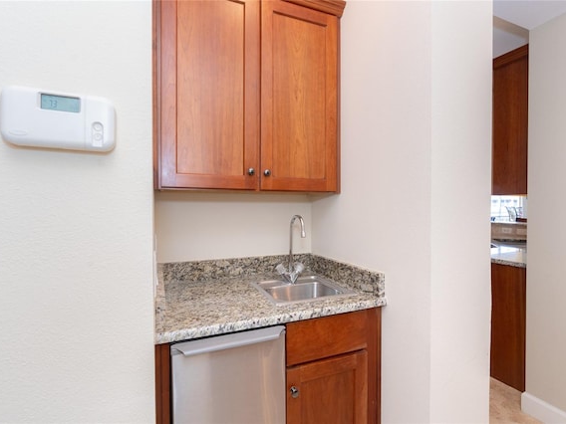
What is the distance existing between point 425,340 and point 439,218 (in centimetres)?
47

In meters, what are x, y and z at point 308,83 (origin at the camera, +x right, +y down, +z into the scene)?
(0.13, -0.66, 1.48)

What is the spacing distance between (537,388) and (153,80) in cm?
278

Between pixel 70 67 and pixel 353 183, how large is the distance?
1.18 meters

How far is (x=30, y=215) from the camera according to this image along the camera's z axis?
2.32ft

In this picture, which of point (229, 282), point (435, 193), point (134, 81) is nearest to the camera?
point (134, 81)

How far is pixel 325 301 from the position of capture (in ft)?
4.11

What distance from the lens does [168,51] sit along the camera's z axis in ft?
3.99

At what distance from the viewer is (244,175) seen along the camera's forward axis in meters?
1.38

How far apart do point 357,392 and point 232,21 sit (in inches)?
69.2

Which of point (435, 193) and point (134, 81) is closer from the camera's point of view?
point (134, 81)

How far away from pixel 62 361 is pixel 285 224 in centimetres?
130

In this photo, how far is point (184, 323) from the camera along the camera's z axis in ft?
3.36

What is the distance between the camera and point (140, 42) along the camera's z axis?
790 mm

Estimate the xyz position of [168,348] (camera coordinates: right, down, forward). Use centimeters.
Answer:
(-38, 46, 97)

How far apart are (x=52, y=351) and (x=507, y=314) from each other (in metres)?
2.62

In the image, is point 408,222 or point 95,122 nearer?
point 95,122

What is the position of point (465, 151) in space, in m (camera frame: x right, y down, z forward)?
(0.73, -0.24, 1.14)

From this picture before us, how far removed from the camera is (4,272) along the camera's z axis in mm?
692

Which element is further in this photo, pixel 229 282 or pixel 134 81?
pixel 229 282

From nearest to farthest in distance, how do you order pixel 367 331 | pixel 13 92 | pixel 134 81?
pixel 13 92 < pixel 134 81 < pixel 367 331

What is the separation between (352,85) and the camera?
1.46 m

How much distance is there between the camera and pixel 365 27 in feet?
4.46
